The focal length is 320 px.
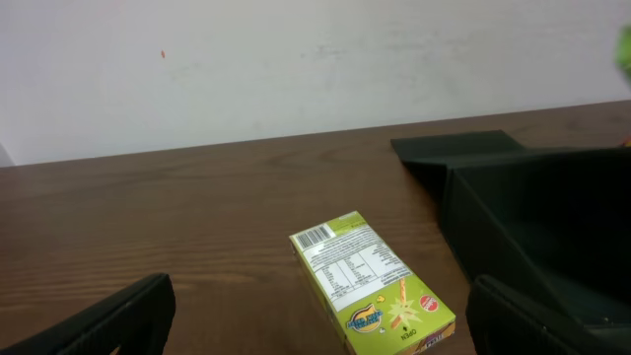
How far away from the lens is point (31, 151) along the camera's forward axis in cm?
60.3

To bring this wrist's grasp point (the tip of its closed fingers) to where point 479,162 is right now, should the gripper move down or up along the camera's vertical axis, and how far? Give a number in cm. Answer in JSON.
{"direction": "up", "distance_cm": 5.0}

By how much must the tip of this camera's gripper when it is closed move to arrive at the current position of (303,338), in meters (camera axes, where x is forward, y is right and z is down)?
(0.167, -0.012, 0.098)

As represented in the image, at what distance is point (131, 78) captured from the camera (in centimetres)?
54.5

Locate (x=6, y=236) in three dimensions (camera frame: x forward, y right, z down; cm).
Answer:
(41.9, -41.3, 7.7)

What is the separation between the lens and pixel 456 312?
27.1 cm

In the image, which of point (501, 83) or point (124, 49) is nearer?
point (124, 49)

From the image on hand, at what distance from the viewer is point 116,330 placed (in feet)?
0.231

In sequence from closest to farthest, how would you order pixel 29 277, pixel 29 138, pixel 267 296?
1. pixel 267 296
2. pixel 29 277
3. pixel 29 138

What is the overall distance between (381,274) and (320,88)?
39.3 cm

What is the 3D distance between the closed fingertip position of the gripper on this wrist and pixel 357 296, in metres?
0.177

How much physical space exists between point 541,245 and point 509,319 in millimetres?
310

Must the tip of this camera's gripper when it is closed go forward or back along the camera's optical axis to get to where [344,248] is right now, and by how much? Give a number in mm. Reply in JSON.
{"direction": "forward", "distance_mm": 204}

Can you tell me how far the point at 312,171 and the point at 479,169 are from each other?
0.246m

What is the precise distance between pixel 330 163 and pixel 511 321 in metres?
0.443

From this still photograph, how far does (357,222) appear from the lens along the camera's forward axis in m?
0.326

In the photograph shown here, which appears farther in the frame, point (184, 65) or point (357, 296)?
point (184, 65)

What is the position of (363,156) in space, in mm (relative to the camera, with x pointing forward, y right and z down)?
(523, 72, -36)

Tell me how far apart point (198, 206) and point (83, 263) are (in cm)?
14.2

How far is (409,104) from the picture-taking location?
1.977 feet

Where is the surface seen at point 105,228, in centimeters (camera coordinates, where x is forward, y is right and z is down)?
(41.5, -28.0, 6.5)

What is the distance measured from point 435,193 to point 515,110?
0.344 metres

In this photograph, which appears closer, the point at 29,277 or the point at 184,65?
the point at 29,277

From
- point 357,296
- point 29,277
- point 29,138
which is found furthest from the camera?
point 29,138

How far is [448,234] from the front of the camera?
335mm

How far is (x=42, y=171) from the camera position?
1.925 feet

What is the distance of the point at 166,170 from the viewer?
0.545 meters
